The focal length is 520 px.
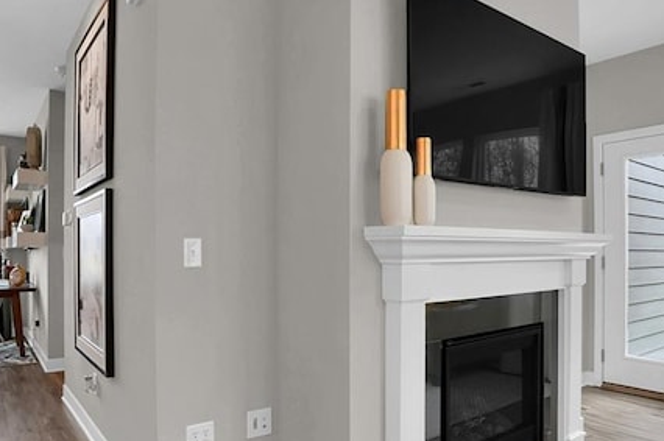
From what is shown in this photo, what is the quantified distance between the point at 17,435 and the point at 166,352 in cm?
178

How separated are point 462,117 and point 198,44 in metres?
1.15

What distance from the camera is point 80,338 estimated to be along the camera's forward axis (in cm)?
313

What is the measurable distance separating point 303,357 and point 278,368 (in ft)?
0.70

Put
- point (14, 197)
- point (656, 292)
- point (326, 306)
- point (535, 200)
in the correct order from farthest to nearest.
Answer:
point (14, 197)
point (656, 292)
point (535, 200)
point (326, 306)

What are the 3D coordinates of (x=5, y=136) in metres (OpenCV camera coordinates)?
(-4.31, -1.10, 7.05)

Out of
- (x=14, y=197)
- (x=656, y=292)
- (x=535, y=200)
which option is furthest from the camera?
(x=14, y=197)

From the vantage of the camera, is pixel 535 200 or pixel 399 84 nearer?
pixel 399 84

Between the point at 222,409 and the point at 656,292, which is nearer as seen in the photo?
the point at 222,409

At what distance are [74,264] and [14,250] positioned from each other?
3.94 meters

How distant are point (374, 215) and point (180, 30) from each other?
1.07 m

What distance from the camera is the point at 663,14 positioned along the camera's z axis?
343 cm

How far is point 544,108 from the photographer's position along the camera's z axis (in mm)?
2729

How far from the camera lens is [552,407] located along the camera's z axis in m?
2.77

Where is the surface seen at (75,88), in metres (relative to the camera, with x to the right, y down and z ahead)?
(-1.69, -0.87, 3.52)

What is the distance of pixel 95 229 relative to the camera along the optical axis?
2.79m

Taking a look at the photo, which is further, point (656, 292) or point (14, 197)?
point (14, 197)

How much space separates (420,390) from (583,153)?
6.04ft

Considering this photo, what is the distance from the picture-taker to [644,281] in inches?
153

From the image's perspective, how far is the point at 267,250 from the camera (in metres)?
2.32

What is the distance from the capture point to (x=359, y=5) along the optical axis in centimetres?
203

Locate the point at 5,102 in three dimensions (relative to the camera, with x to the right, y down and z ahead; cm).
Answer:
(-333, -120, 546)

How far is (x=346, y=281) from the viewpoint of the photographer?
194 cm
